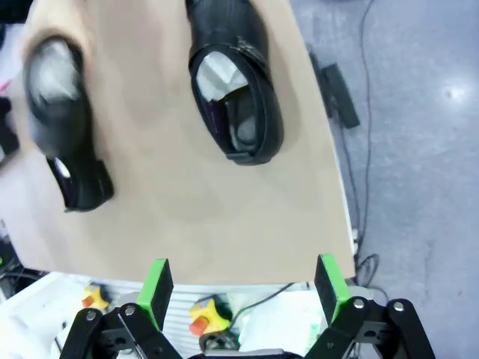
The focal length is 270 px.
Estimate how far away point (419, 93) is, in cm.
95.9
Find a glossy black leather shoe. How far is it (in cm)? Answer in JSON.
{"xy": [238, 108], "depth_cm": 31.1}
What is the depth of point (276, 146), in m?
0.287
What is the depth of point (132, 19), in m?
0.358
